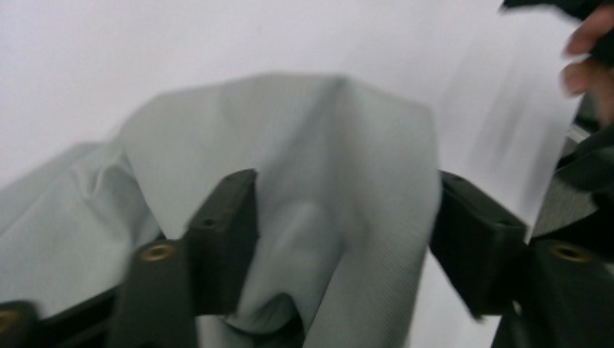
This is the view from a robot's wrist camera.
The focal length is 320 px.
Input: In terms of distance to the camera, which is greater: the spot at 407,287 or the spot at 514,84? Reply in plain English.
Output: That would be the spot at 514,84.
Input: Quick one: depth of the spot at 45,170? Reply in plain English.
Output: Roughly 205 mm.
Input: What's the depth of the spot at 177,93 in this frame? Reply in plain English.
Output: 233 mm from the camera.
Input: Answer this for the image: the spot at 562,47 closer to the camera than the spot at 267,173? Reply YES or NO.
Output: NO.
Input: How far is the spot at 562,47 to the spot at 407,287? Reply in plain English.
Output: Estimated: 358 mm.
Input: Let me know the depth of the spot at 284,197. Reply in plain English.
Output: Around 134 mm.
